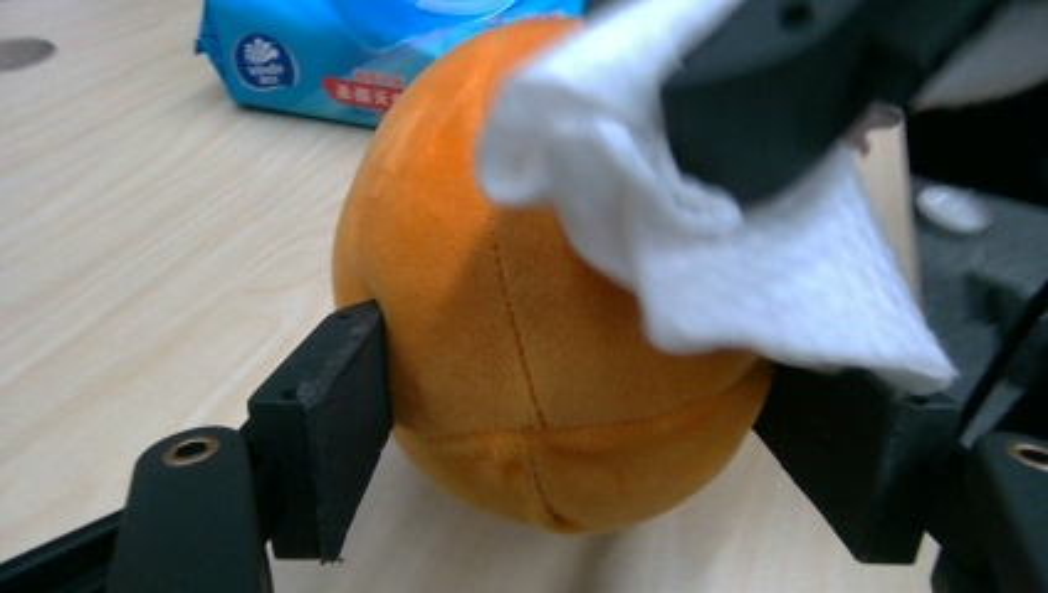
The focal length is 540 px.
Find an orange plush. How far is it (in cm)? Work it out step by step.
Pixel: (572, 426)
Edge pixels: (408, 93), (646, 514)
Apparent span = √((646 − 408)² + (514 − 93)²) = 484 px
Real span ≈ 7.4 cm
Depth = focal length × real span ÷ apparent span = 540 × 7.4 ÷ 484 = 8.3 cm
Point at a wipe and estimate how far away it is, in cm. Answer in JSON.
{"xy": [769, 277], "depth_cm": 5.8}
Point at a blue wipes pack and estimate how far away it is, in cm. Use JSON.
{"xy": [317, 58], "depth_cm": 26.0}
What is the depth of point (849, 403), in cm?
7.1
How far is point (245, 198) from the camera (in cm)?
24.5
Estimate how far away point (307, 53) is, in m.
0.26
